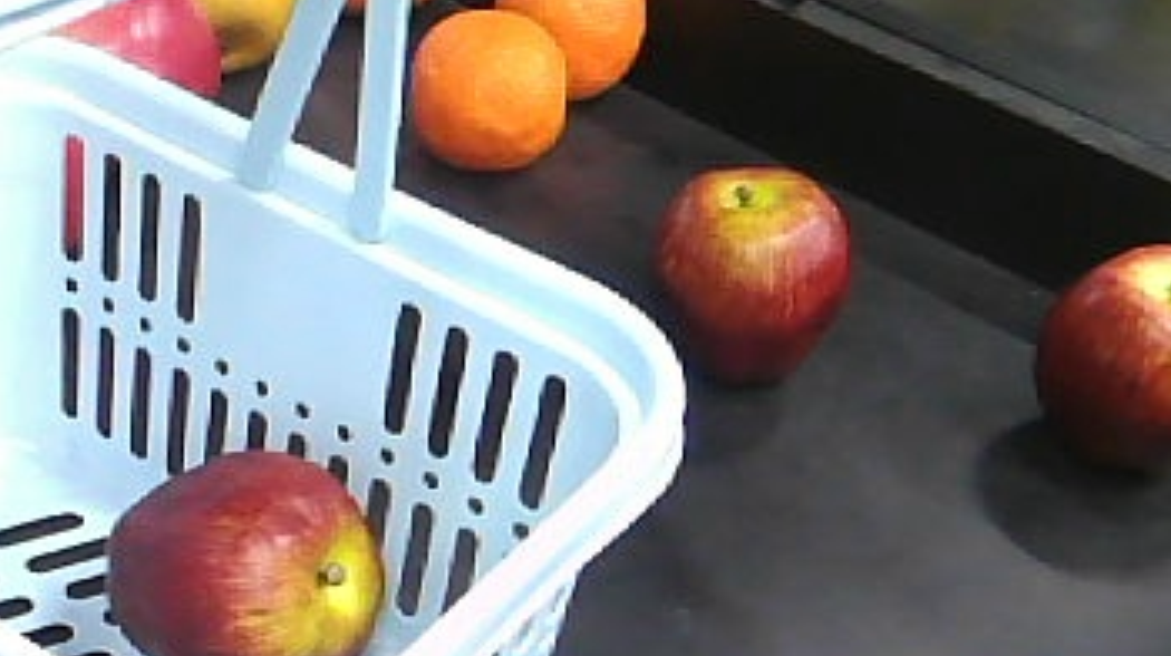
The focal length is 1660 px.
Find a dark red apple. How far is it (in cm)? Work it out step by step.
Location: (1145, 359)
Endpoints: (1149, 246), (1149, 470)
Size in pixels = 470 − 246 = 224 px
True size ≈ 8.2 cm
Distance from the camera = focal length × true size ÷ size in pixels = 1660 × 8.2 ÷ 224 = 60.8 cm
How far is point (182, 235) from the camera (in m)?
0.512
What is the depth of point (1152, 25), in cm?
98.5
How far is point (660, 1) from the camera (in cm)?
83.8
